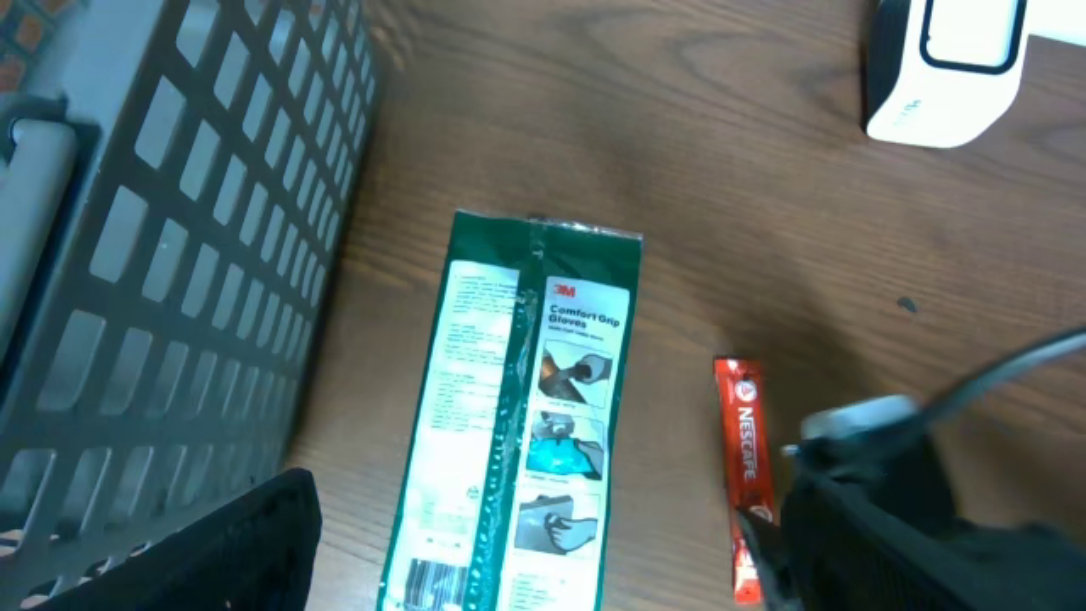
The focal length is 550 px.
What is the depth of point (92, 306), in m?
0.145
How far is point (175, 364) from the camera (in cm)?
19.1
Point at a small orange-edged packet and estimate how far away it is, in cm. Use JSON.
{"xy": [749, 472], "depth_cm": 36.5}
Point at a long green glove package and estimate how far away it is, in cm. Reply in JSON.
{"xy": [499, 532], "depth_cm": 34.2}
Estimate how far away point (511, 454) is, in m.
0.355
